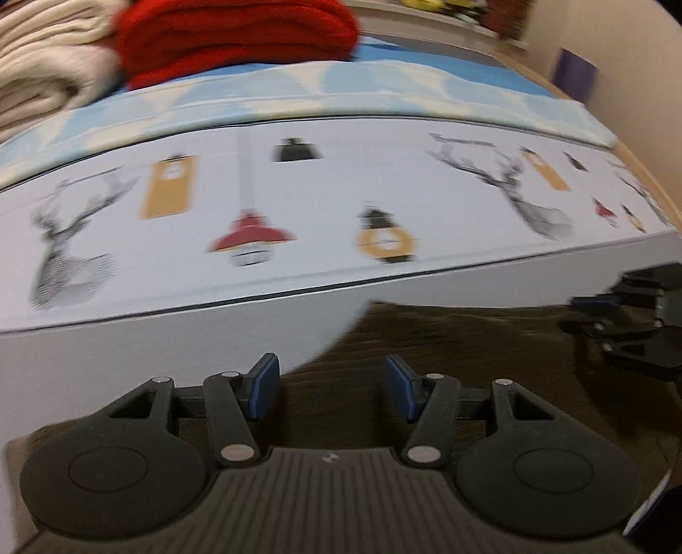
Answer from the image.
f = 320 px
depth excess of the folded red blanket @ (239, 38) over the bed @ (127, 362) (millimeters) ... 304
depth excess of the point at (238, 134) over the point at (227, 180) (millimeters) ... 66
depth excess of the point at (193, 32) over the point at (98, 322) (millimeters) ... 237
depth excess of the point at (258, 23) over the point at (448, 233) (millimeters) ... 165
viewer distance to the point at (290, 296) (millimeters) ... 275
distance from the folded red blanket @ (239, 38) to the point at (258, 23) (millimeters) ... 57
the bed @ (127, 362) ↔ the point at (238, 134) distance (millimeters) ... 355
